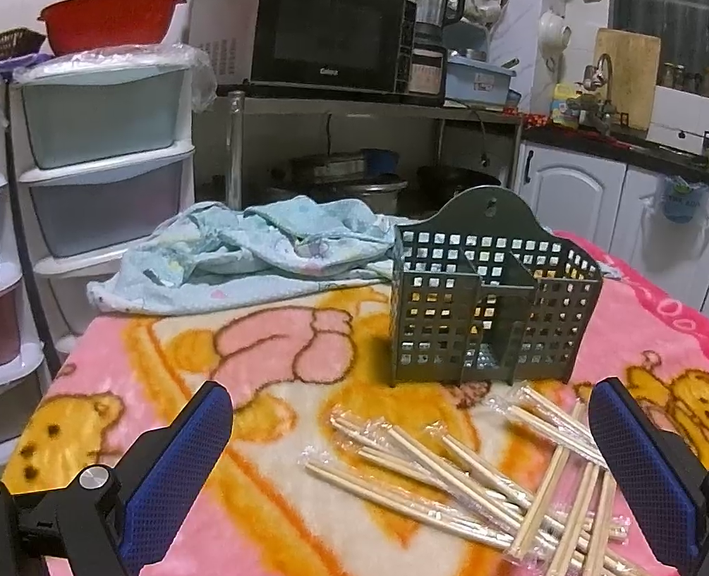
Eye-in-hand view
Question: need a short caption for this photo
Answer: Wrapped chopsticks lie in front of an empty holder on a cartoon blanket in a kitchen.

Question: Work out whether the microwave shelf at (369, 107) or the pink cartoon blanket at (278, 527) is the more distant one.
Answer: microwave shelf

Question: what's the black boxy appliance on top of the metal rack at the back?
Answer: a microwave oven

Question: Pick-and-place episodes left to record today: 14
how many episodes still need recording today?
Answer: There are 14 episodes left to record today.

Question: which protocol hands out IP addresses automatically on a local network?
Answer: DHCP

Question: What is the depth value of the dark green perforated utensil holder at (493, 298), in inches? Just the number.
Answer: 14.1

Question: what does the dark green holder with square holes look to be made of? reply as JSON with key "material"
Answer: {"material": "plastic"}

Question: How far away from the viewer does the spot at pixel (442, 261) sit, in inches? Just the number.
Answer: 15.7

